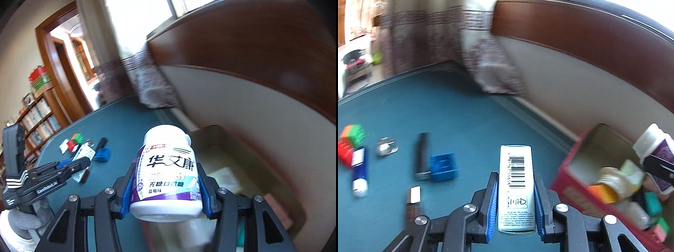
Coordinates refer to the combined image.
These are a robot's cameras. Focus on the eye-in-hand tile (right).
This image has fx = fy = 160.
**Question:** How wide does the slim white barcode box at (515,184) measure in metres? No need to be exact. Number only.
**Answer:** 0.02

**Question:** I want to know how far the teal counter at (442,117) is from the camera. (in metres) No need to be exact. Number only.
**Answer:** 0.30

